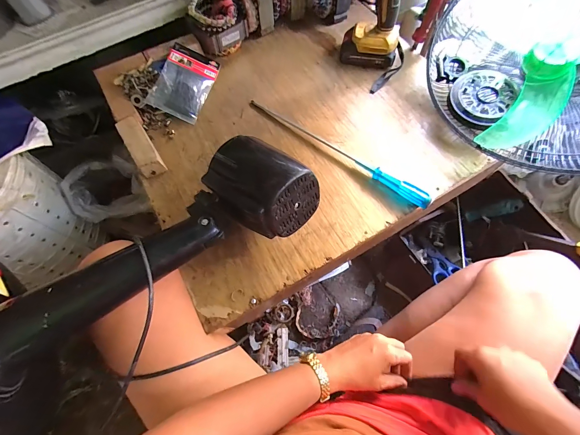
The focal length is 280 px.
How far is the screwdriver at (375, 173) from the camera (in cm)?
50.8
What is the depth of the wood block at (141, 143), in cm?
51.9
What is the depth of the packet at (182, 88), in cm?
58.5
